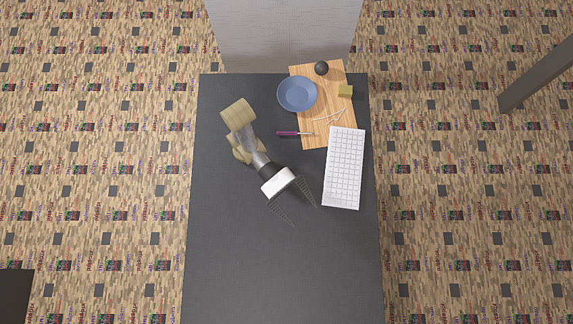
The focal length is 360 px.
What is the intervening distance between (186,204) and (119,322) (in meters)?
0.73

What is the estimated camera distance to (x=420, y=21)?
2548 mm

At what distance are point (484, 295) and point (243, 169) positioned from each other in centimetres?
160.9

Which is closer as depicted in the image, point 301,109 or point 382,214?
point 301,109

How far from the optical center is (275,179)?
1.04m

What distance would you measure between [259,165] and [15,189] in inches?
77.34

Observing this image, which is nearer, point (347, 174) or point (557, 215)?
point (347, 174)

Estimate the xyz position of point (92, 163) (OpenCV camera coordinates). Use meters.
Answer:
(-1.207, 0.011, 2.261)

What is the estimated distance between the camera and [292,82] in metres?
1.41

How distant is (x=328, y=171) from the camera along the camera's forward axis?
130.1 centimetres

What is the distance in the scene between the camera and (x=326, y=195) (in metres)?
1.27

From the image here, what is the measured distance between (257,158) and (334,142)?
38.1 centimetres

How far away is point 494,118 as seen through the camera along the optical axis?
2.33 metres

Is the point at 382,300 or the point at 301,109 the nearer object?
the point at 382,300

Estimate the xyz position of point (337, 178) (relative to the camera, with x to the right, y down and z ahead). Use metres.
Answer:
(0.182, 0.059, 1.293)

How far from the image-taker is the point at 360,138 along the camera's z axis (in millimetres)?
1334

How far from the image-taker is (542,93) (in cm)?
237.9
